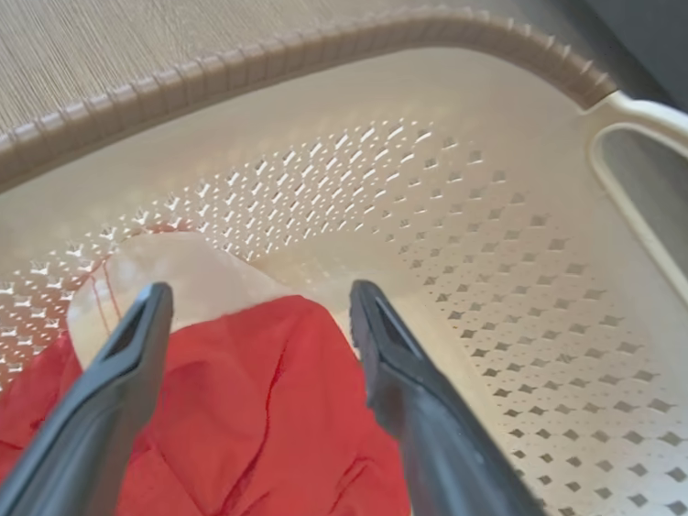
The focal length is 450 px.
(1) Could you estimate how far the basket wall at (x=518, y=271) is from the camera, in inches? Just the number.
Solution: 8.8
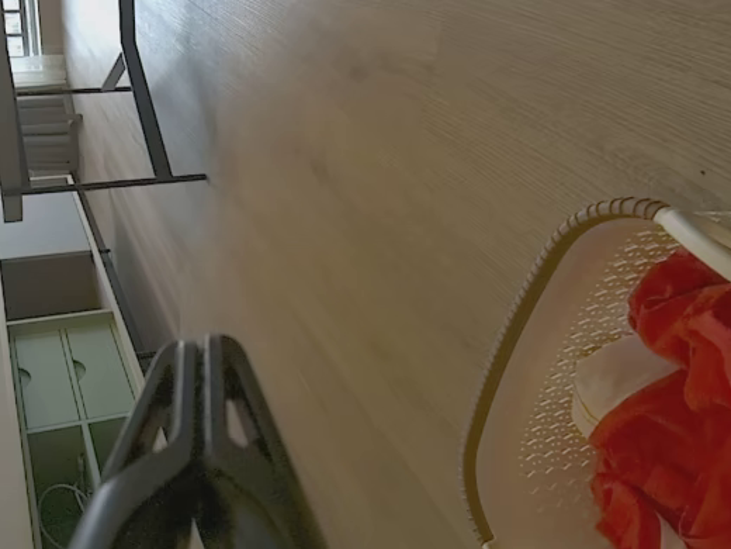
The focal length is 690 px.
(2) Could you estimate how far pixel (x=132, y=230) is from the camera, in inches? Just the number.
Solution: 92.8
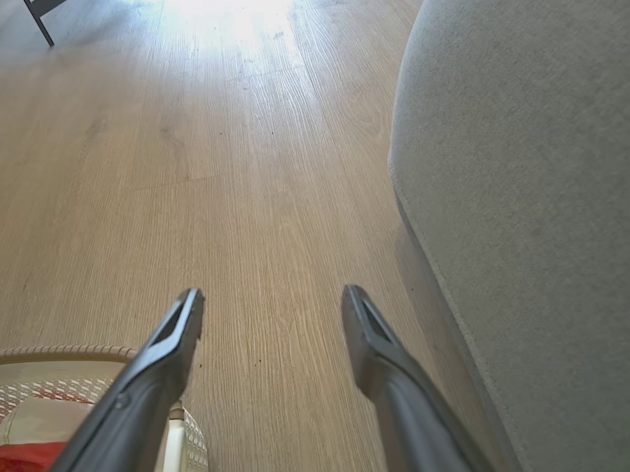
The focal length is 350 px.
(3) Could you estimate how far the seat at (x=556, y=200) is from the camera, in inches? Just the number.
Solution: 7.1
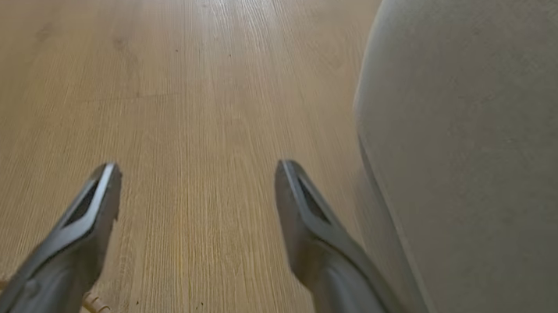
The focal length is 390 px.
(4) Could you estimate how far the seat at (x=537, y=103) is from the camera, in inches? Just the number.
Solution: 8.4
